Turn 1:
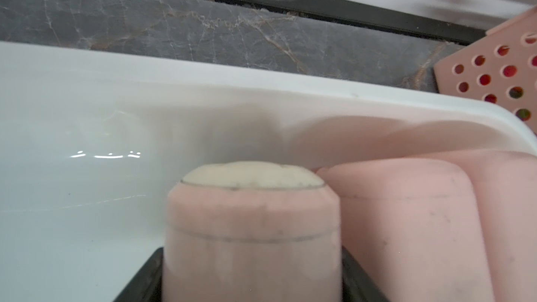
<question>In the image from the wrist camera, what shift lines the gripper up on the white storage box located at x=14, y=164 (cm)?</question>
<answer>11.3 left / 1.5 up</answer>
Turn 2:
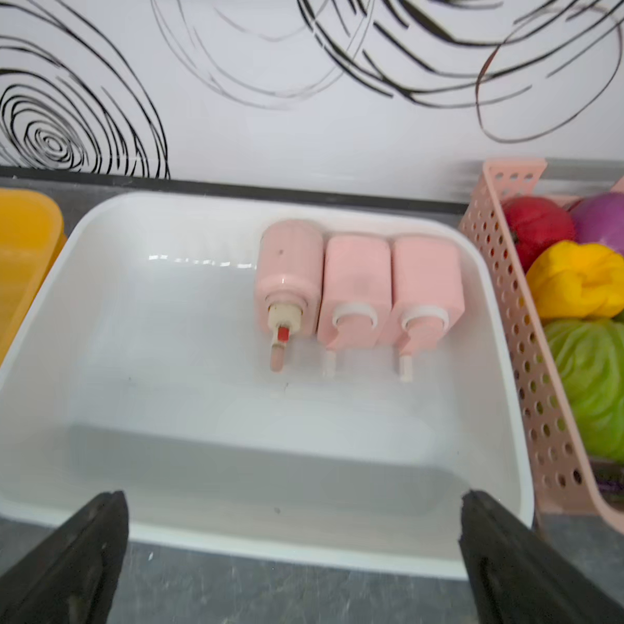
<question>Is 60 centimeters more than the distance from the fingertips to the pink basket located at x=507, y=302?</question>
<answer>Yes.</answer>
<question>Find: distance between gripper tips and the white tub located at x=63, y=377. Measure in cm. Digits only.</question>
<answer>26.7</answer>
